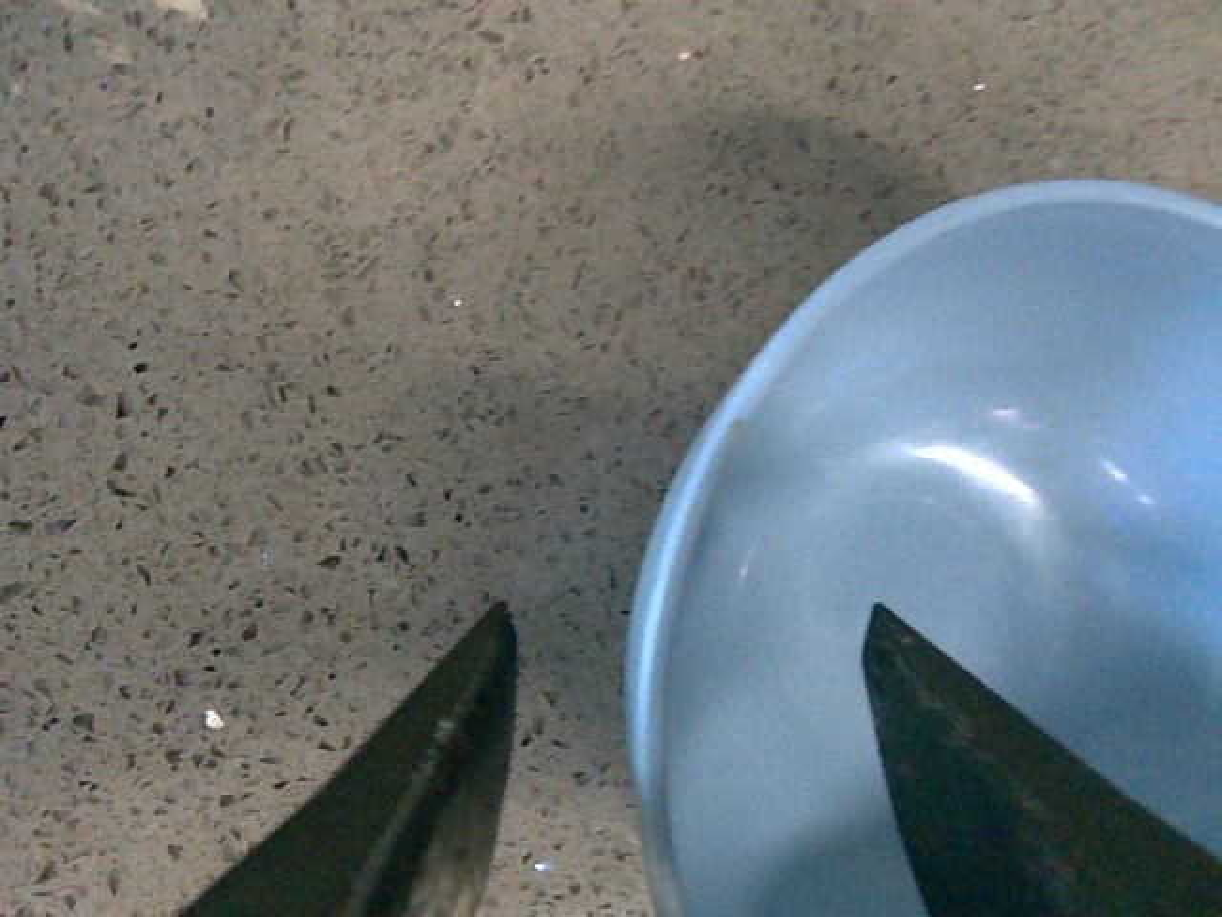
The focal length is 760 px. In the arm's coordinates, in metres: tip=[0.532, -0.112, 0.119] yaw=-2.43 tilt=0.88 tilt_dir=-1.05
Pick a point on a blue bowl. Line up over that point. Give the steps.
Blue bowl: pixel (955, 554)
Going straight down, the gripper lands at: (620, 652)
Offset right in the picture ≈ 0.063 m
Offset up in the picture ≈ 0.020 m
Picture right, in the arm's axes = (cos(yaw), sin(yaw)) = (cos(-2.43), sin(-2.43)) = (-0.757, -0.653)
Picture up, in the arm's axes = (-sin(yaw), cos(yaw)) = (0.653, -0.757)
Move = offset right × picture right + offset up × picture up = 0.063 × (-0.757, -0.653) + 0.020 × (0.653, -0.757) = (-0.035, -0.056) m
Goal = tip + move = (0.532, -0.112) + (-0.035, -0.056) = (0.497, -0.168) m
Distance to move = √((-0.035)² + (-0.056)²) = 0.066 m
Lined up before the move (within 0.02 m)? 0.066 ≥ 0.02, so no
